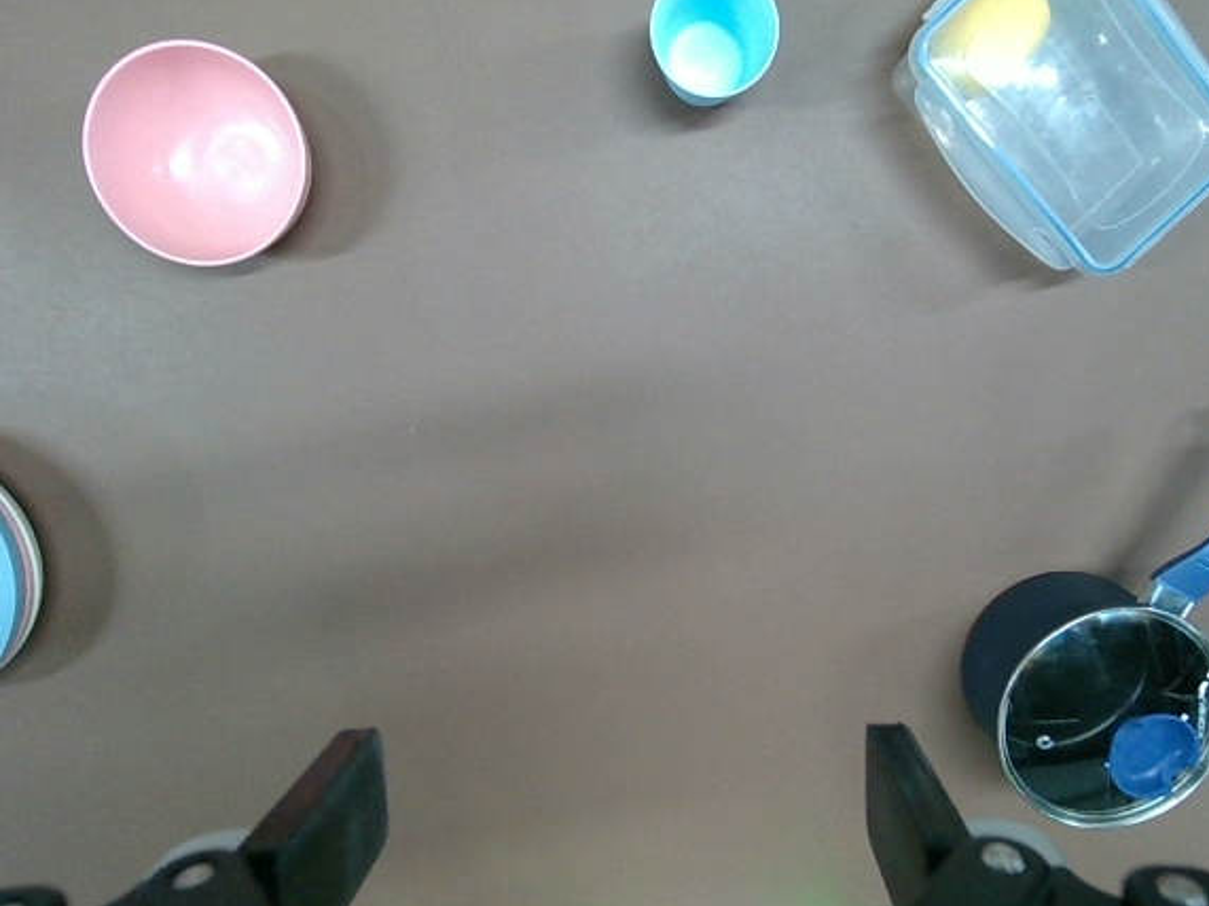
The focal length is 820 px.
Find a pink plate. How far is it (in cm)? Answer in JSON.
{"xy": [195, 140], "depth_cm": 54.7}
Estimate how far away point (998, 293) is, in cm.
60.6
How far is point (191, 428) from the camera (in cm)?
60.2
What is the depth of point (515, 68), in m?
0.565
